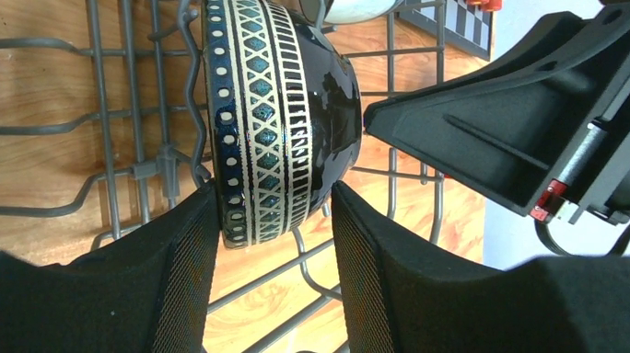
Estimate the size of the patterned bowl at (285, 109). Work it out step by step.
Physical size: about 7.9 cm
Edge pixels: (274, 3), (295, 226)
Apparent size = sqrt((295 - 274)^2 + (226 - 3)^2) = 224 px
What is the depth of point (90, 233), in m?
0.188
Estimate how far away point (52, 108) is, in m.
0.172
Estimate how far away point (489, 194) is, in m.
0.180
